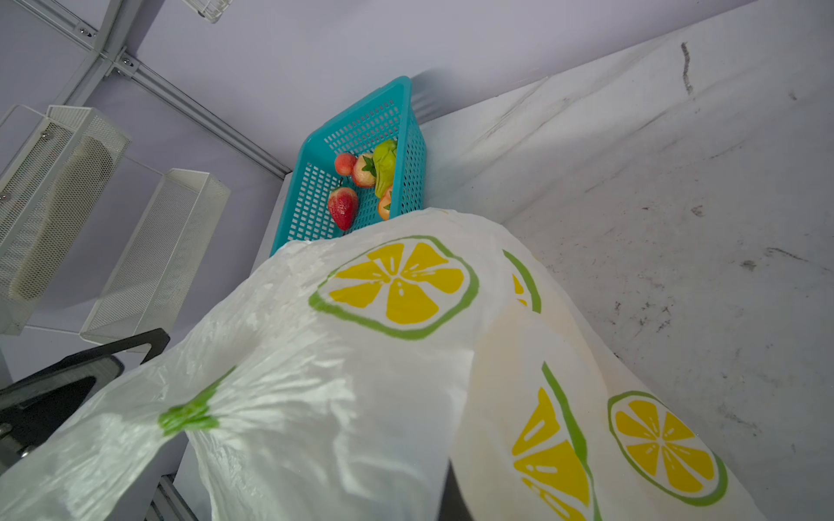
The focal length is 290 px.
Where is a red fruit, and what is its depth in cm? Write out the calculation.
Pixel: (343, 201)
Opposite edges: (338, 226), (347, 187)
Apparent size = sqrt((347 - 338)^2 + (226 - 187)^2) = 40 px
Actual size: about 6.9 cm
Depth = focal length * actual size / apparent size = 290 * 6.9 / 40 = 50.0 cm
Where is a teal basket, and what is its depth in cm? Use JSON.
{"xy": [380, 118], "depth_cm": 49.5}
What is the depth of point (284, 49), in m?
0.500
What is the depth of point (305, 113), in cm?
62.9
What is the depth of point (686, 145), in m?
0.289
